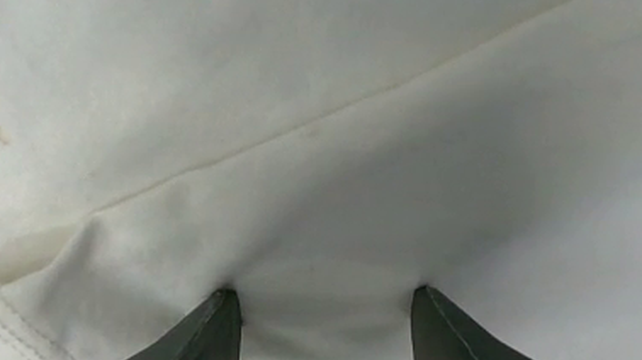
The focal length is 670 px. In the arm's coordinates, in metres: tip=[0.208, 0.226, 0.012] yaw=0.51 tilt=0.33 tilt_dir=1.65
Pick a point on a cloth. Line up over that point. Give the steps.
Cloth: pixel (126, 58)
Going straight down, the gripper lands at: (319, 301)
Gap right in the picture ≈ -0.033 m
Gap up in the picture ≈ 0.057 m
Picture right, in the arm's axes = (cos(yaw), sin(yaw)) = (cos(0.51), sin(0.51)) = (0.873, 0.488)
Picture up, in the arm's axes = (-sin(yaw), cos(yaw)) = (-0.488, 0.873)
Move = gap right × picture right + gap up × picture up = -0.033 × (0.873, 0.488) + 0.057 × (-0.488, 0.873) = (-0.057, 0.034) m
New position = tip + move = (0.208, 0.226) + (-0.057, 0.034) = (0.151, 0.260) m
Length of the move = √((-0.057)² + 0.034²) = 0.066 m
Lined up before the move (within 0.02 m)? 0.066 ≥ 0.02, so no
